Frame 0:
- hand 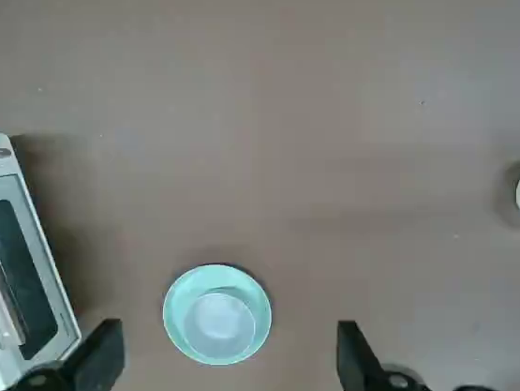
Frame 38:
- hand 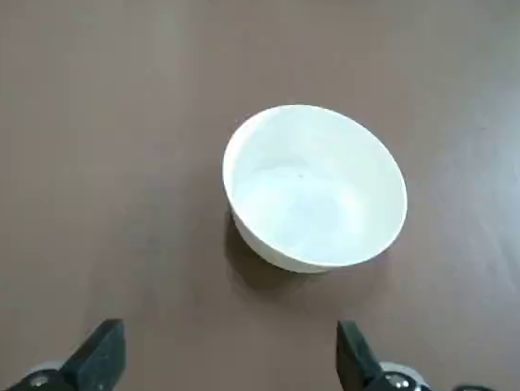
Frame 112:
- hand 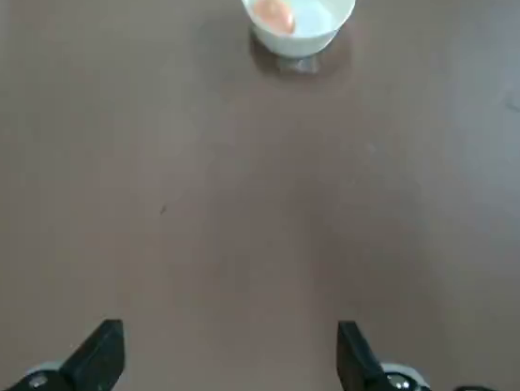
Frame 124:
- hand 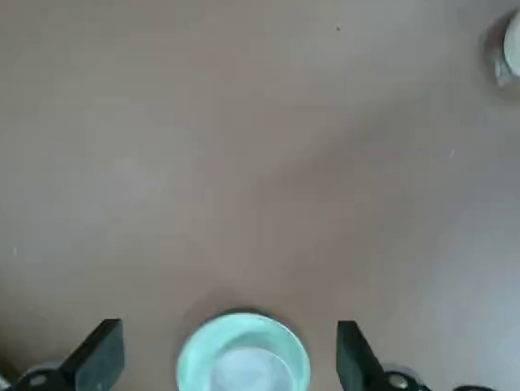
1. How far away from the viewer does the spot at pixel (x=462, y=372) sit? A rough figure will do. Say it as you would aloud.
fifty-five centimetres
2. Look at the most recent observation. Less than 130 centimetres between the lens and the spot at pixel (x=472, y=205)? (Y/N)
Y
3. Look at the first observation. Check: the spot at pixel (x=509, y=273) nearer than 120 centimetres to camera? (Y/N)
Y
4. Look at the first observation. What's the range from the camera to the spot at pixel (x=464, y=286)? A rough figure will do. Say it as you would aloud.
sixty-one centimetres
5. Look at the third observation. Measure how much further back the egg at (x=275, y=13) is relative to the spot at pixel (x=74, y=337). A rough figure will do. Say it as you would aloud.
seven centimetres
